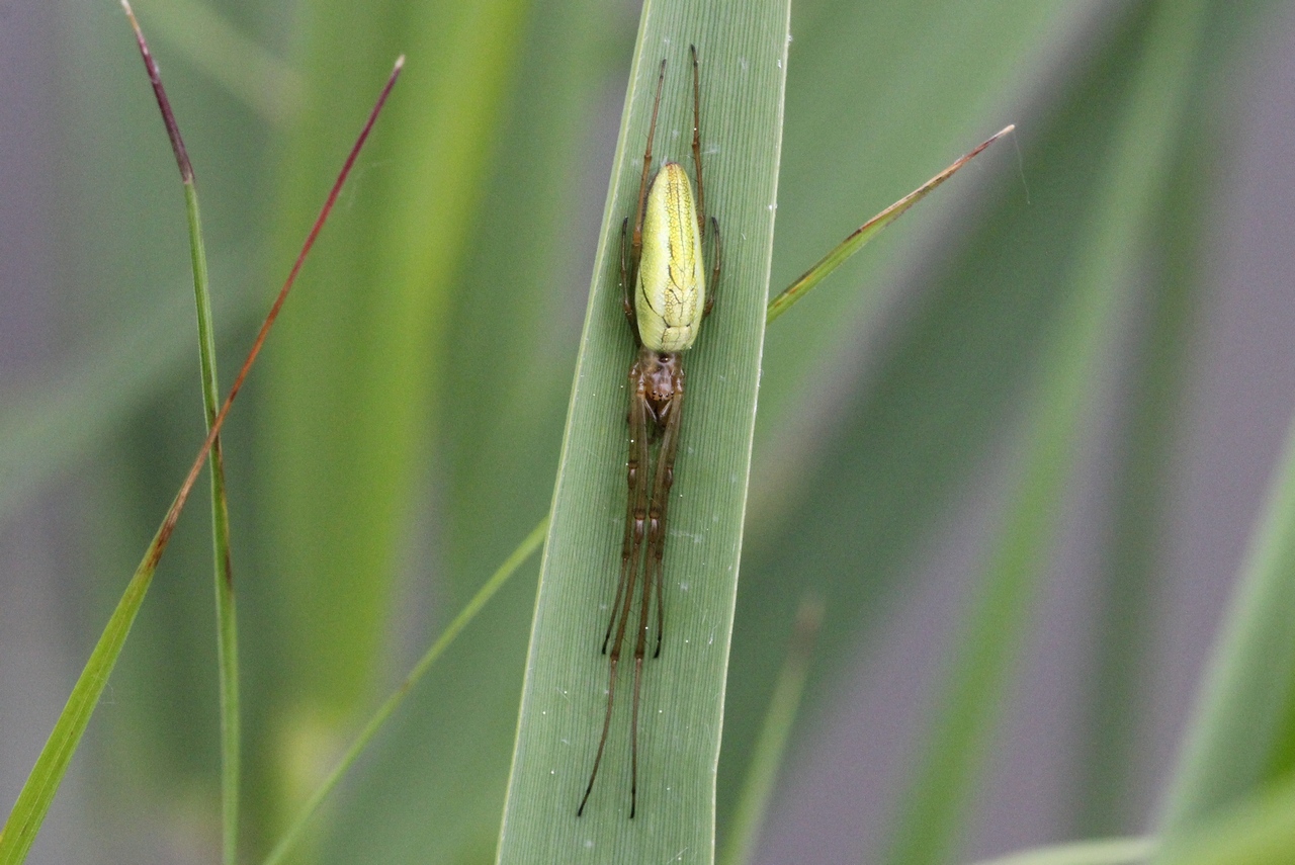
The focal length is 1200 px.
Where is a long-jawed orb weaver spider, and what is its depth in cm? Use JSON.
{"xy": [658, 387], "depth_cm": 5.9}
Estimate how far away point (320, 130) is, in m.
0.065
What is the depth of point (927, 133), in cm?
6.4
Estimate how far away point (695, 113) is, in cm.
5.1
